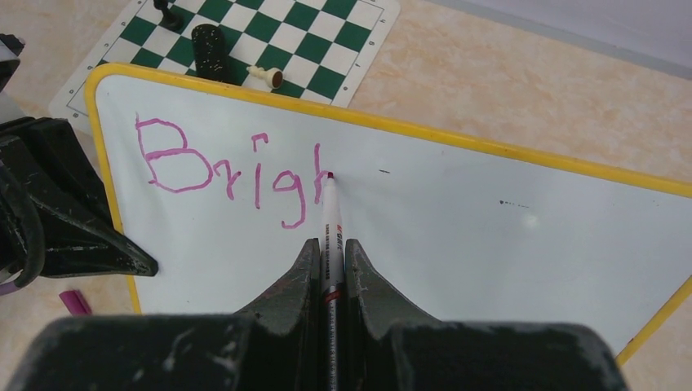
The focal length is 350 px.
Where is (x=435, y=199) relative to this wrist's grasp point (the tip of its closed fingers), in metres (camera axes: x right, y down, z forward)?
(0.052, -0.020, 0.043)

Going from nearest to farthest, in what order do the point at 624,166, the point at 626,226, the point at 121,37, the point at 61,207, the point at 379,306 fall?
the point at 379,306 → the point at 626,226 → the point at 61,207 → the point at 624,166 → the point at 121,37

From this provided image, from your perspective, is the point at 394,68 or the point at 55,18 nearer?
the point at 394,68

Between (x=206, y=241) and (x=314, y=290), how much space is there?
0.173m

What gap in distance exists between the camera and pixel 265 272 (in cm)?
23.8

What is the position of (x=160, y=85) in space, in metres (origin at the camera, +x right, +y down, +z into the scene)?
(-0.100, -0.060, 0.187)

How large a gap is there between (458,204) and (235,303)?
173 millimetres

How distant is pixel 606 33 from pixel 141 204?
1.736 ft

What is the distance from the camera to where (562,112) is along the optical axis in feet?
1.354

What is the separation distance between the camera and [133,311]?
14.48 inches

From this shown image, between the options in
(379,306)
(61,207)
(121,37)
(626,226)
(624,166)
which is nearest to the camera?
(379,306)

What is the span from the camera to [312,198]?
0.676ft

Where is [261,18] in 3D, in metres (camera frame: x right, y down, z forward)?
(-0.111, -0.235, 0.458)

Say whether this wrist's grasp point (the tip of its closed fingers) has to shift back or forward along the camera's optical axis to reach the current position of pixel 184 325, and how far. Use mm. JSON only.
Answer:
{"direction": "back", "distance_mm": 116}

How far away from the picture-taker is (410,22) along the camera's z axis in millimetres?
450

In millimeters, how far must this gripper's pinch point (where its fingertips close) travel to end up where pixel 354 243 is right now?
21

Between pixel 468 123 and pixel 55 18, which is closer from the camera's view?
pixel 468 123

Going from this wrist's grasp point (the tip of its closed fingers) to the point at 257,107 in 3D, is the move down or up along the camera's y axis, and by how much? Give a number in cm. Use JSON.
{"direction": "up", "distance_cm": 6.8}

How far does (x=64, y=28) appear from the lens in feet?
1.524

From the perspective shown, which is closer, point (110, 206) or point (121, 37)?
point (110, 206)

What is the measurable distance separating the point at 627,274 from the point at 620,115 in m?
0.306

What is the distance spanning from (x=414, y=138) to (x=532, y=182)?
0.212 feet

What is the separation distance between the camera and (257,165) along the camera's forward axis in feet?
0.663

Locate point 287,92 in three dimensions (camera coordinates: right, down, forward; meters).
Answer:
(-0.071, -0.128, 0.429)

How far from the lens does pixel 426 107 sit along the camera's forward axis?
41.9 cm

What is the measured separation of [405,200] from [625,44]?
424 millimetres

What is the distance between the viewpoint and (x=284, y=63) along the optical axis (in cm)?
44.0
